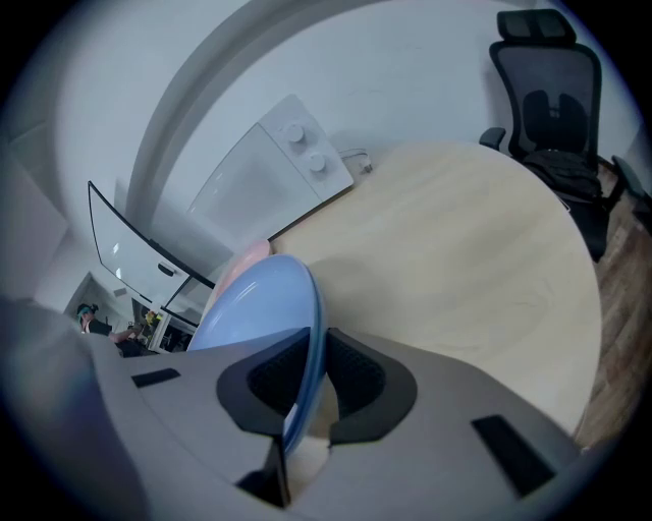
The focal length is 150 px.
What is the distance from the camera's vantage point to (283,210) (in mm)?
390

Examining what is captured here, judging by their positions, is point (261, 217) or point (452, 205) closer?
point (452, 205)

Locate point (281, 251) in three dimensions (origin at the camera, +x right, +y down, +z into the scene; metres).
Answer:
(-0.106, -0.011, 0.385)

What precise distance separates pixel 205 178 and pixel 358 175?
79.9 cm

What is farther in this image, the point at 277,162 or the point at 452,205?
the point at 277,162

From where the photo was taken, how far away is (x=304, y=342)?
0.087 metres

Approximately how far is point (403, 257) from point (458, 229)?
0.261 ft

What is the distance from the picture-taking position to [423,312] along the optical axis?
5.13 inches

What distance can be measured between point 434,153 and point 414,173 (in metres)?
0.096

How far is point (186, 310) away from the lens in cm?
184.3

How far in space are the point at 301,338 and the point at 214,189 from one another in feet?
1.410

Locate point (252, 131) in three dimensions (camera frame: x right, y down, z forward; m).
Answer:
(-0.149, -0.261, 0.254)

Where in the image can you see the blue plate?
(255,300)

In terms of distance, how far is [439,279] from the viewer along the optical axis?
13.8 cm

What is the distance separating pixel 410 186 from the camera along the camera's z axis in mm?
251

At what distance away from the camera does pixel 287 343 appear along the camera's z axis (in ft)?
0.263

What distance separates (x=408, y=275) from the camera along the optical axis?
163 mm

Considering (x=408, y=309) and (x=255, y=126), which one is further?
(x=255, y=126)
